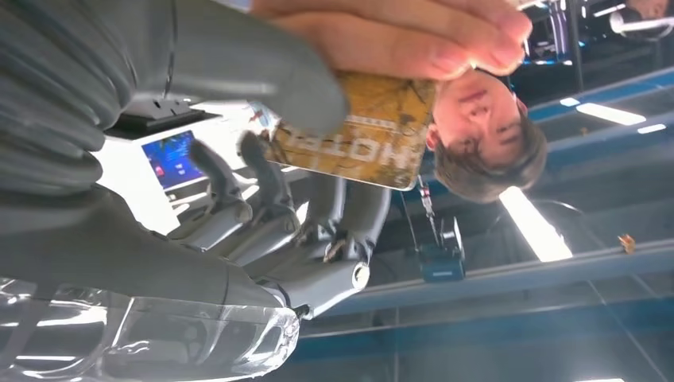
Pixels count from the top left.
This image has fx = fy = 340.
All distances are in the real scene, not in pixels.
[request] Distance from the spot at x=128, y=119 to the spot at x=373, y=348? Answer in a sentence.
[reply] The spot at x=373, y=348 and the spot at x=128, y=119 are 2.12 metres apart.
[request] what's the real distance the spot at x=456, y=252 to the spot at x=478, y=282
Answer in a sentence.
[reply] The 3D distance between the spot at x=456, y=252 and the spot at x=478, y=282 comes to 0.38 metres.
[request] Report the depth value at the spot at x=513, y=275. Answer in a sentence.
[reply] The camera sees the spot at x=513, y=275 at a depth of 2.19 metres.
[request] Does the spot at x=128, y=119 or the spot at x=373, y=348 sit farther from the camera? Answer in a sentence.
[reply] Of the spot at x=128, y=119 and the spot at x=373, y=348, the one with the larger depth is the spot at x=373, y=348.
